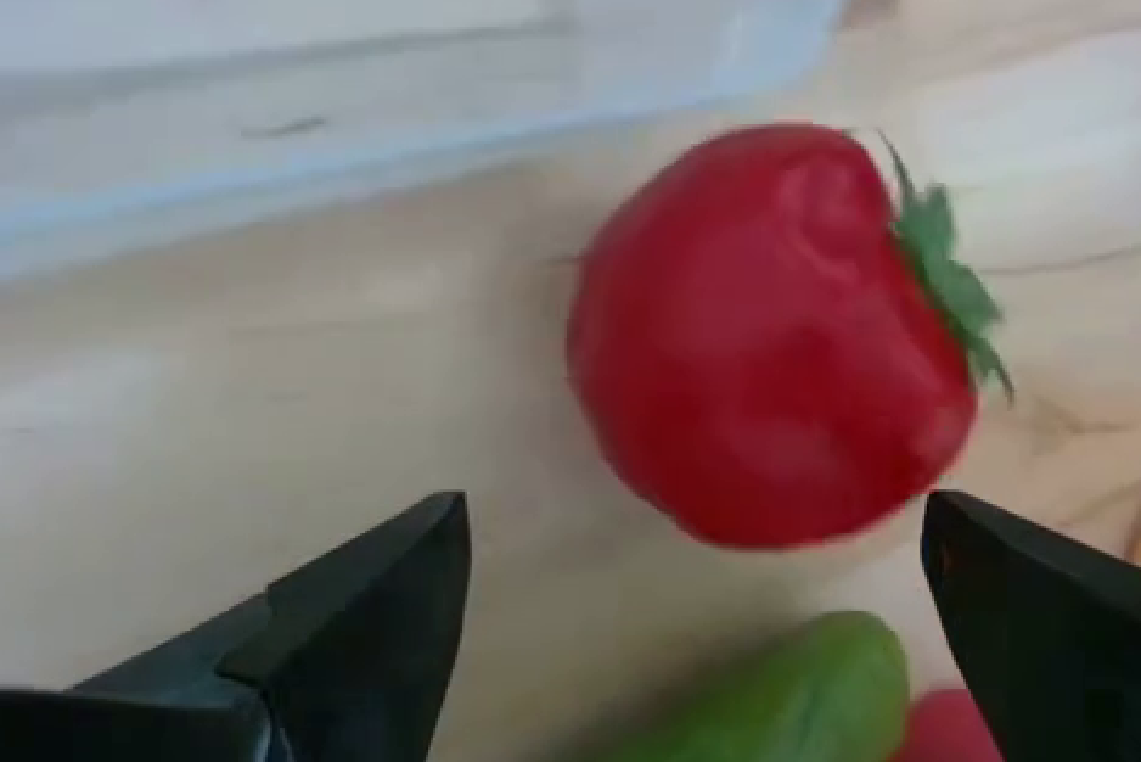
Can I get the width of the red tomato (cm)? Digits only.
5.9
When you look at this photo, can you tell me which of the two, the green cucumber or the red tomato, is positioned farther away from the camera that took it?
green cucumber
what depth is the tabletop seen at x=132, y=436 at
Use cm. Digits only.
12.6
